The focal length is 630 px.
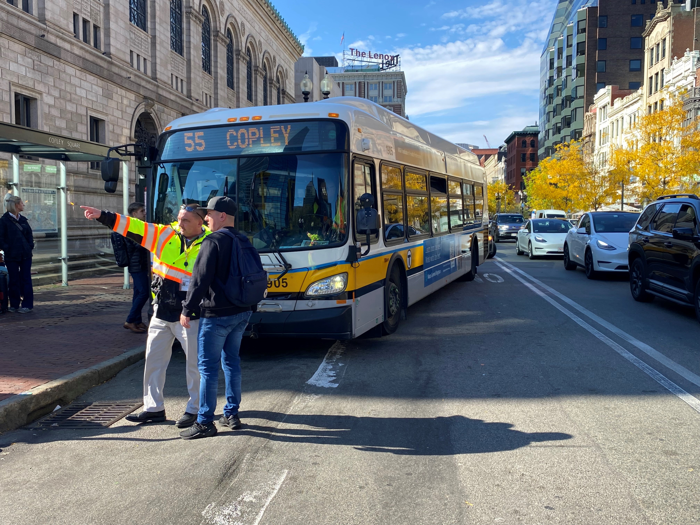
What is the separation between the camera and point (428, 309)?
10.9 m

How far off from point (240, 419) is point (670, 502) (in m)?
3.09

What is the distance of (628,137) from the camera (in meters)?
60.9

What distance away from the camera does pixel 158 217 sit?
7.19 meters

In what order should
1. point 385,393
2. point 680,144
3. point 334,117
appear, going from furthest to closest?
1. point 680,144
2. point 334,117
3. point 385,393

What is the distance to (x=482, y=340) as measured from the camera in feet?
26.6

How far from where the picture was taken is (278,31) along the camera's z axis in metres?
43.1

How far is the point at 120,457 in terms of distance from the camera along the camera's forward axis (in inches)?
169

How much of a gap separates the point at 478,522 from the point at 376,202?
4.91 m

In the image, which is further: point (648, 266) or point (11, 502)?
point (648, 266)

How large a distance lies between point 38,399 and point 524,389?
14.1 feet

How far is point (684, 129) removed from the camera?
39094mm

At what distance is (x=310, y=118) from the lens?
6949 mm

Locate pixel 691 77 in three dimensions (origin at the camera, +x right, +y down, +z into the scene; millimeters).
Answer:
(25671, -13895, 47188)

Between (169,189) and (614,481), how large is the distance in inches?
214

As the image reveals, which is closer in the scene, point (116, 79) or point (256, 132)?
point (256, 132)

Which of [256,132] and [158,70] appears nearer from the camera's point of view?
[256,132]

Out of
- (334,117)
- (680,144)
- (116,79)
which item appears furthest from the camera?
(680,144)

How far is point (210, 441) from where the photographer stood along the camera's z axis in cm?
457

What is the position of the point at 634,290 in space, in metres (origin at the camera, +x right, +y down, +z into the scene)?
(5.32, 0.52, 11.76)

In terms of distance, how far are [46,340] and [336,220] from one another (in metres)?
3.99

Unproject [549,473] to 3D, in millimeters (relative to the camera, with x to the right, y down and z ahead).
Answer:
(1233, 1306, 3885)

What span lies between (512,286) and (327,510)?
11.4m
